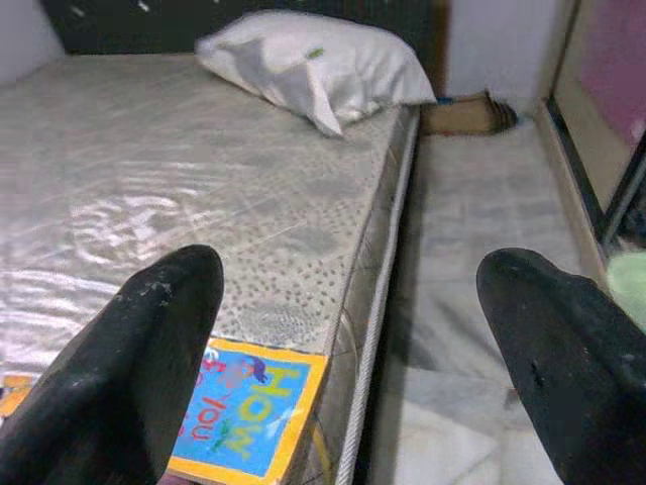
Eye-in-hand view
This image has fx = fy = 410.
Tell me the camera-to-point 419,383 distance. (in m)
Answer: 0.855 metres
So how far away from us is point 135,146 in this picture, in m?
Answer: 0.907 metres
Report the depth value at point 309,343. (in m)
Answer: 0.483 metres
